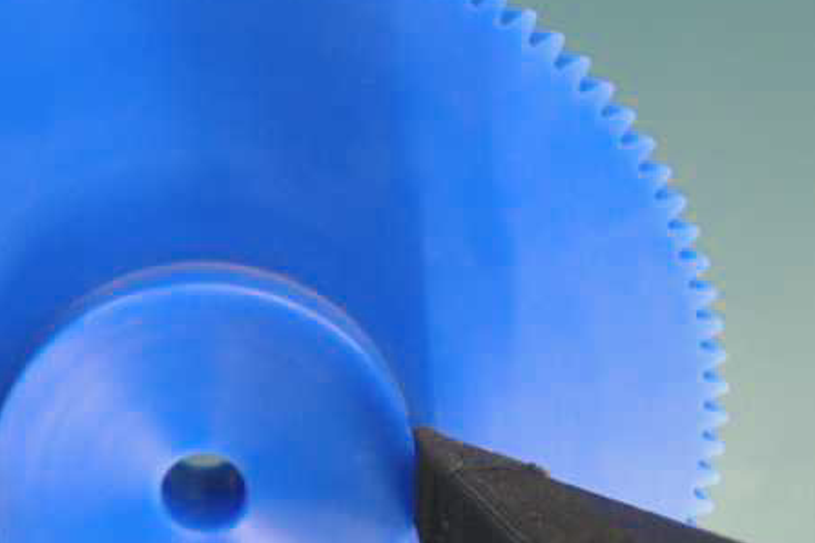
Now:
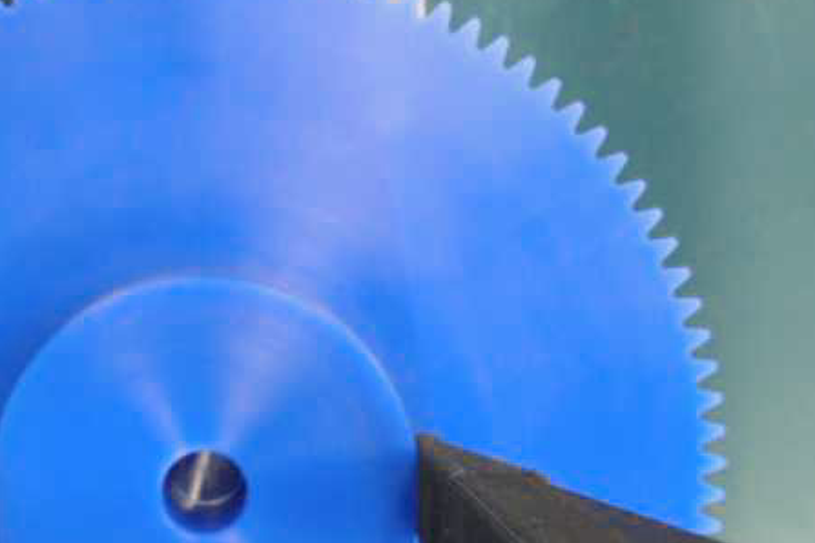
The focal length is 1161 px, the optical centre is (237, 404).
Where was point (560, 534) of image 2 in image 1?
on the gripper
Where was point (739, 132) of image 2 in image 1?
out of view
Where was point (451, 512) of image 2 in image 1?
on the gripper
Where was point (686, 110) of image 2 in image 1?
out of view
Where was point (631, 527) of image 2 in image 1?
on the gripper
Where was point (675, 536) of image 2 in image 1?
on the gripper
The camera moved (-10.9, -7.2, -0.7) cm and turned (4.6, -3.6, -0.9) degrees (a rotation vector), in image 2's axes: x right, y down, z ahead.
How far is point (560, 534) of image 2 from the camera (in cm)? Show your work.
In image 1: it moves with the camera, so can't triangulate
Depth by eye ≈ 11.3 cm
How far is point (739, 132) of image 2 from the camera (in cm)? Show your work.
In image 1: out of view, so can't triangulate
Depth by eye ≈ 25.0 cm
